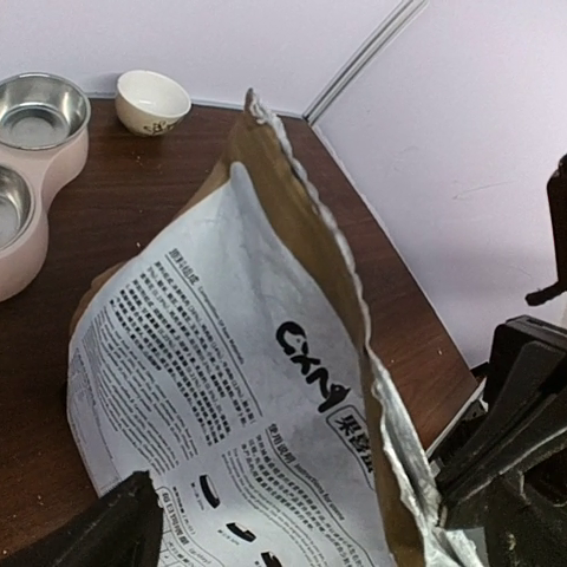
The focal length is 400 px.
which way in the cam pic up or down so the jaws face the pink double-bowl feeder at [4, 160]

up

How far should I advance the hand so its fingertips are level with the pink double-bowl feeder at [4, 160], in mm? Just the number.

276

How far must I translate sideways so my jaws align with the pink double-bowl feeder at [4, 160], in mm? Just the number. Use signs: + is right.

-337

